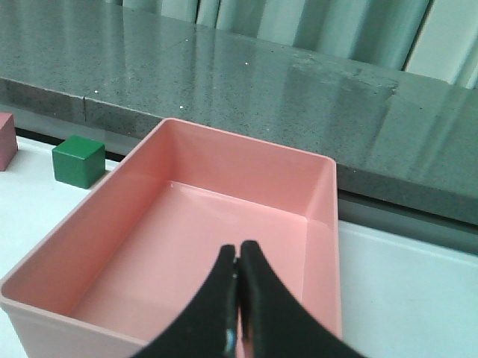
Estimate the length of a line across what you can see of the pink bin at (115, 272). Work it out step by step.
Actual size ≈ 26.7 cm
Edge pixels: (41, 241), (337, 231)
Size in pixels = √((337 − 41)² + (241 − 231)²) = 296 px
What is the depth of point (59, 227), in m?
0.305
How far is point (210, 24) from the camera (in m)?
1.058
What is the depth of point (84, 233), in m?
0.345
